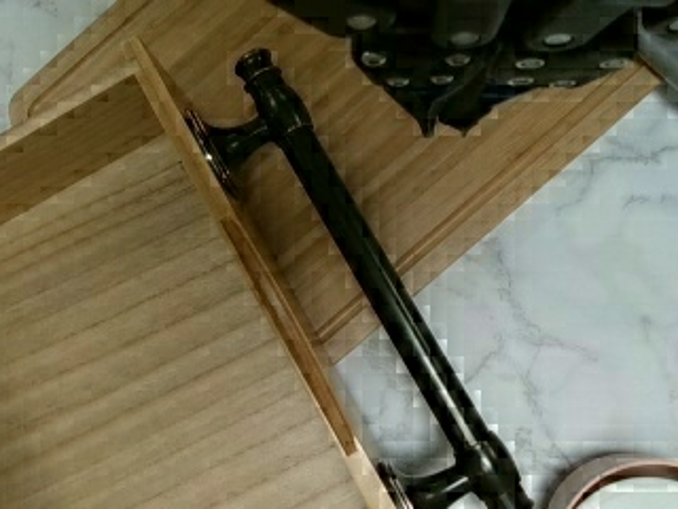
* **the spot at (426,471) observed depth:** 0.43 m.
* **est. distance the spot at (268,92) to the spot at (113,261):** 0.16 m.
* **the spot at (268,92) depth value:** 0.38 m.
* **the spot at (102,227) observed depth:** 0.43 m.
* **the spot at (645,211) depth estimate:** 0.44 m.
